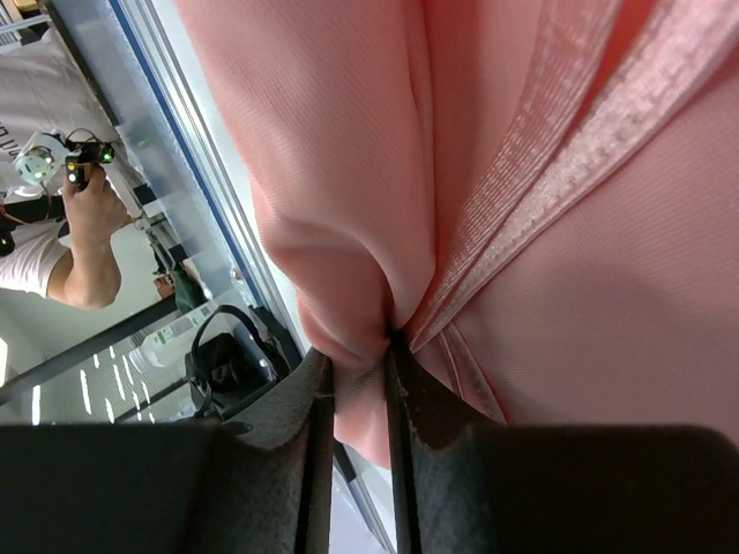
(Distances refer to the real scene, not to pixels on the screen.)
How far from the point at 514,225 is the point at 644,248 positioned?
2.3cm

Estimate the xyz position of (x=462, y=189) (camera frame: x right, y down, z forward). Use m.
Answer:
(0.019, -0.018, 0.090)

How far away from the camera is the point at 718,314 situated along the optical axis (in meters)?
0.055

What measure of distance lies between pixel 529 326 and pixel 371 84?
53 millimetres

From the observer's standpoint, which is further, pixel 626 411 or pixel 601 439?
pixel 626 411

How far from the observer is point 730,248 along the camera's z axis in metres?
0.050

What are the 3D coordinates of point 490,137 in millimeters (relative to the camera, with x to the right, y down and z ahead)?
(21, -25, 79)

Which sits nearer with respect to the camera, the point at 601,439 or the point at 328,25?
the point at 601,439

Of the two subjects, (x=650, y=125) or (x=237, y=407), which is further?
(x=237, y=407)

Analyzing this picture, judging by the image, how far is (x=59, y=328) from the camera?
1.958 metres

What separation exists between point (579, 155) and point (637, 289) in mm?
21

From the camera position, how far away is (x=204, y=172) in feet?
0.934

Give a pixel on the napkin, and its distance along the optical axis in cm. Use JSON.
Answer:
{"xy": [544, 174], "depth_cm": 6.8}

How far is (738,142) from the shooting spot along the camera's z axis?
0.149 ft

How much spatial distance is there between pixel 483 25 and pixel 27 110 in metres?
1.084

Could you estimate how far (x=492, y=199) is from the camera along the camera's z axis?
3.17 inches

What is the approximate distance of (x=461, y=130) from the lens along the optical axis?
0.085 meters

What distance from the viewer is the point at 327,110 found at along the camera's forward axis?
7.8 centimetres
